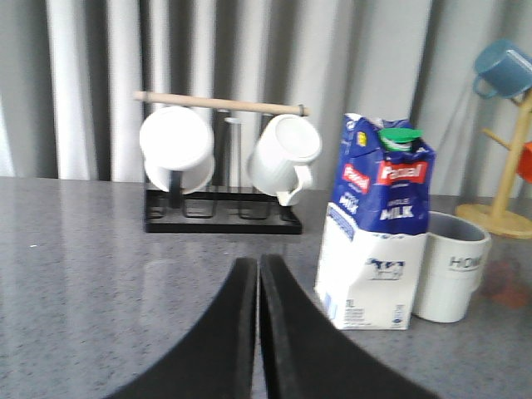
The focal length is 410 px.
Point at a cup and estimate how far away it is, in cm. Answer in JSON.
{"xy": [459, 244], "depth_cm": 38.6}
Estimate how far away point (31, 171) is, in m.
0.688
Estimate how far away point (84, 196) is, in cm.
62.9
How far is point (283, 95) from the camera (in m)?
0.766
